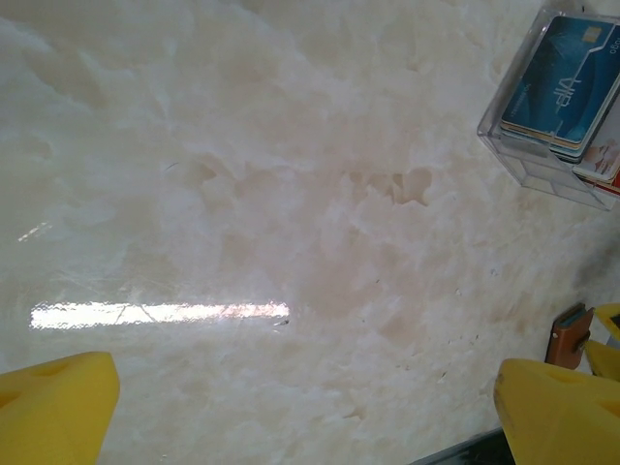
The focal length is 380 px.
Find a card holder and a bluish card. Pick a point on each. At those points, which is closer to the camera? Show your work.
Card holder: pixel (569, 336), depth ≈ 49.2 cm
Bluish card: pixel (565, 87), depth ≈ 26.5 cm
Compare the depths: 26.5 < 49.2
Closer: bluish card
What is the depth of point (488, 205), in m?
0.32
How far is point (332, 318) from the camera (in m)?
0.27
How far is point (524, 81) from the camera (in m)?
0.28
